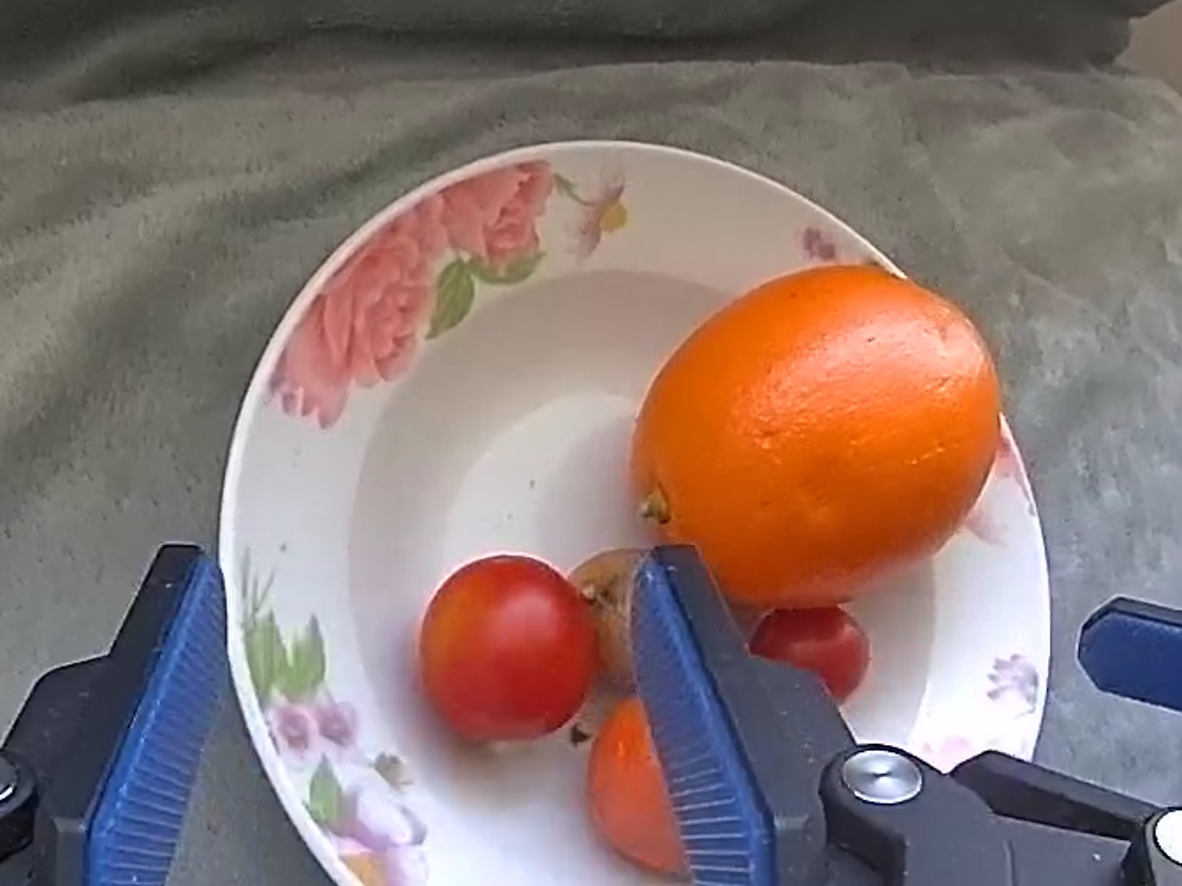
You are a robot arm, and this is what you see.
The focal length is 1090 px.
> So if the plate at pixel (x=445, y=398) were to go to where the tomato at pixel (x=503, y=628) is, what's that move in the camera's left/right, up/down and forward/back?
0.9 cm right, then 3.6 cm down, then 3.6 cm back
> Considering the gripper fingers open to 2 cm, is the tomato at pixel (x=503, y=628) narrow enough to fit between them? Write 1 for yes and 0 for no.
0
